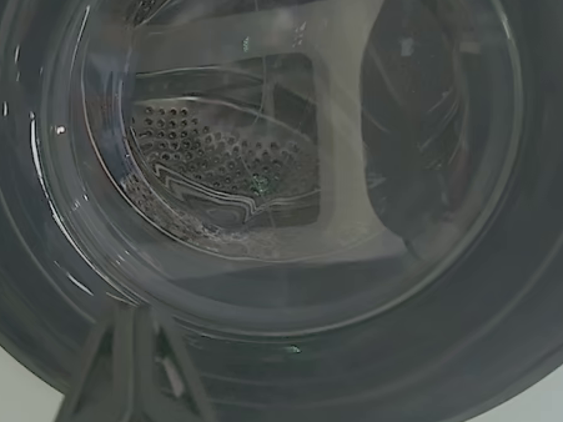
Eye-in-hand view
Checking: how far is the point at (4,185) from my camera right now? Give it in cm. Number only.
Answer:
37.4
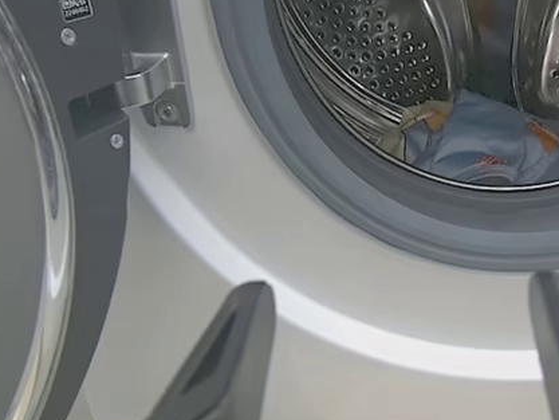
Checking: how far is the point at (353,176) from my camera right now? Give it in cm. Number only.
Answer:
35.8
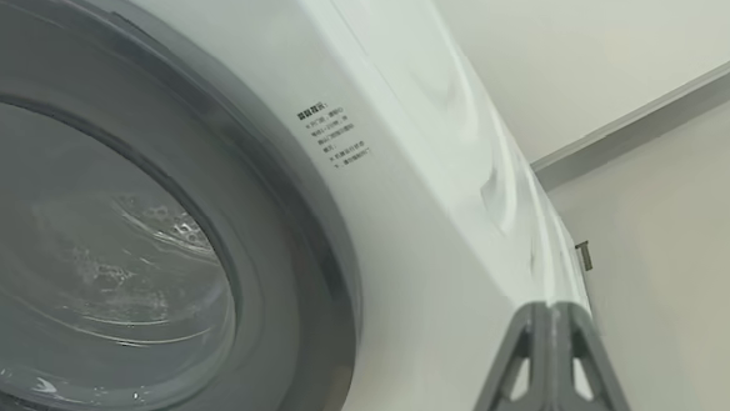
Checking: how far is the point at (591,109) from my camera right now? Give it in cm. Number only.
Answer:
96.2
